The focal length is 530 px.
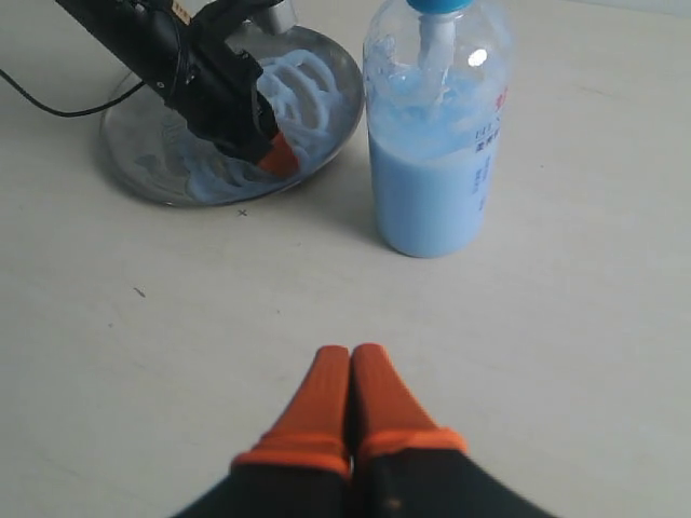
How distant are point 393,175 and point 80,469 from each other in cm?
28.5

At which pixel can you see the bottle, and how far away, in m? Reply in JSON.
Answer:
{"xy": [432, 140], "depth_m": 0.313}

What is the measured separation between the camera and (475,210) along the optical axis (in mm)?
387

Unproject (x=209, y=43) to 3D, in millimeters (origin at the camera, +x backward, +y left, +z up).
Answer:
(-389, 97, 141)

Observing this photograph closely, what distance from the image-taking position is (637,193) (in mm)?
430

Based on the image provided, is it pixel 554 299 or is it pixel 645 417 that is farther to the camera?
pixel 554 299

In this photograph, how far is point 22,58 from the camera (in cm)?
63.2

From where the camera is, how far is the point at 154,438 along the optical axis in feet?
1.192

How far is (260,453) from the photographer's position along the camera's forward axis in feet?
0.249

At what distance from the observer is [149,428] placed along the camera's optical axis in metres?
0.367

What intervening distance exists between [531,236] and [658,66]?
0.781 ft

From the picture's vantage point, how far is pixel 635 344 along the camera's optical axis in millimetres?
362

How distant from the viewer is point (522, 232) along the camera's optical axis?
0.421m

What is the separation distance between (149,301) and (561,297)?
0.314 meters

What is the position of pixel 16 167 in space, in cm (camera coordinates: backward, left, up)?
(-52.9, 32.2, 7.0)

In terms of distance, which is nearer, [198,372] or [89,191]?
[198,372]

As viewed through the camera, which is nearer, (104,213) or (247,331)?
(247,331)

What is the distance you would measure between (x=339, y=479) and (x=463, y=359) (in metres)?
0.314
